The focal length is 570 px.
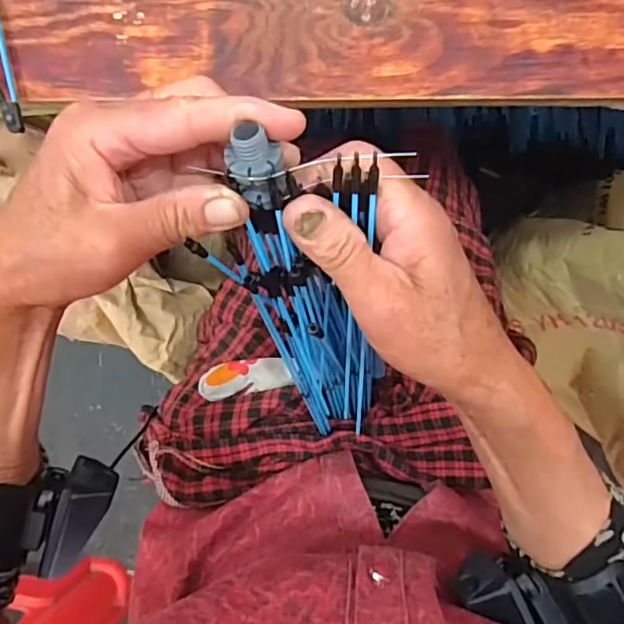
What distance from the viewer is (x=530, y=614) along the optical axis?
30.4 cm

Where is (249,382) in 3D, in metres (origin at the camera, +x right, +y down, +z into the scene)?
(-0.056, 0.060, 0.507)

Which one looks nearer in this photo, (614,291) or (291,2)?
(291,2)

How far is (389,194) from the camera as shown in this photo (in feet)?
0.790

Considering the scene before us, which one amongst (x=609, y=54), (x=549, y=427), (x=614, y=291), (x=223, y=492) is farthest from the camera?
(x=614, y=291)

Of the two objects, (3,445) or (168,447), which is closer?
(3,445)

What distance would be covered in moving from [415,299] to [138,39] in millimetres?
243

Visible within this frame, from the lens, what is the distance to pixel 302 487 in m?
0.452

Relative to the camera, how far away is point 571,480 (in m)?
0.273

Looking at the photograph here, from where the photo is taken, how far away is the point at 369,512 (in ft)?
1.370

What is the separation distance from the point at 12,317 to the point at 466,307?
200mm

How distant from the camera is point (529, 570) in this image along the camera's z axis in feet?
1.023

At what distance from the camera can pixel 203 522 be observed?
43.9 cm

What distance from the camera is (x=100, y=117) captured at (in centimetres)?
21.5

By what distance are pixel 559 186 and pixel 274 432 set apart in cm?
71.5

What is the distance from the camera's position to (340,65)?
12.92 inches

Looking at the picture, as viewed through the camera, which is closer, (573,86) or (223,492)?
(573,86)

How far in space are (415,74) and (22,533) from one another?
13.52 inches

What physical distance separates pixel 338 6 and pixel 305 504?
344 mm

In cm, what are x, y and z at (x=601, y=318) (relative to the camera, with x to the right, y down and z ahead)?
(40.3, 0.7, 80.1)

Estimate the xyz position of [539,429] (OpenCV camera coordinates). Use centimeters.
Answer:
(10.1, 5.1, 25.7)

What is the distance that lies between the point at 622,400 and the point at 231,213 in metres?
0.729

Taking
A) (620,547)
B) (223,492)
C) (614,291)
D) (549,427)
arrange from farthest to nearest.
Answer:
(614,291)
(223,492)
(620,547)
(549,427)
